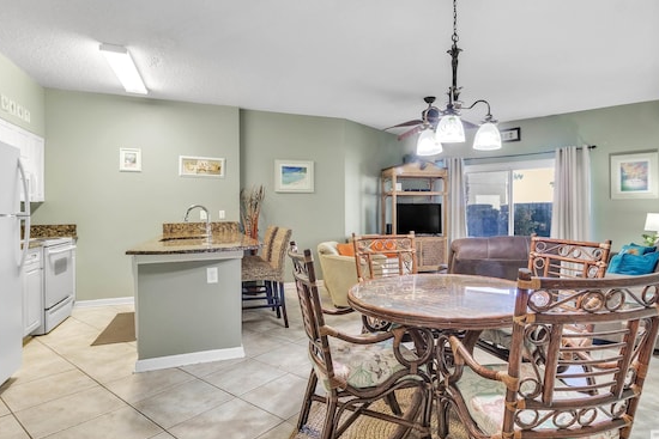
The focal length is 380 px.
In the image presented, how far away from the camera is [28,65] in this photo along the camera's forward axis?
3.82 m

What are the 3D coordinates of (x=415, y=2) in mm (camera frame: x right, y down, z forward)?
(596, -1497, 2599)

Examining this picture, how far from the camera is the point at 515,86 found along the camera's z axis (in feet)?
14.0

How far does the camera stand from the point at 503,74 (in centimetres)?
389

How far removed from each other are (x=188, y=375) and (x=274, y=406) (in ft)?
2.65

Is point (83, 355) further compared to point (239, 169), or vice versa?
point (239, 169)

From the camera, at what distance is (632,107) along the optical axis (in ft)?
16.0

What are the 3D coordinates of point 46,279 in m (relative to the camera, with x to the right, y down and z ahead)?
(-2.67, 0.57, 3.67)

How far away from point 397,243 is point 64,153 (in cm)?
410

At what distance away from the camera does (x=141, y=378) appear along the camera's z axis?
2635mm

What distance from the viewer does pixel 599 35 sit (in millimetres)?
2984

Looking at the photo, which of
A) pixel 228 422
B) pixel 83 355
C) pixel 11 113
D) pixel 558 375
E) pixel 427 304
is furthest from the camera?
pixel 11 113

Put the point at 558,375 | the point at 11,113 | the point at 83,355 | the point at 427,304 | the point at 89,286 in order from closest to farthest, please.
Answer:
the point at 558,375 → the point at 427,304 → the point at 83,355 → the point at 11,113 → the point at 89,286

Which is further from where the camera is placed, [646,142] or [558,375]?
[646,142]

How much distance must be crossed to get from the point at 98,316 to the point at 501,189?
596 cm

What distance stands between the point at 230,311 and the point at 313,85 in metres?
2.71

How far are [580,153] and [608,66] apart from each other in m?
1.87

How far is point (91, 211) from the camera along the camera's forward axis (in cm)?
461

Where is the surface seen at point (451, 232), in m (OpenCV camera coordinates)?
(2.08, 0.23, 6.31)

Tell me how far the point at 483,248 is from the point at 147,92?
4154 mm

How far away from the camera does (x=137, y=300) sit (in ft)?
9.06

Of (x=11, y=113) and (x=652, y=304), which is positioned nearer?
(x=652, y=304)

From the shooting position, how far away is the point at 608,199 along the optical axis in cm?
505
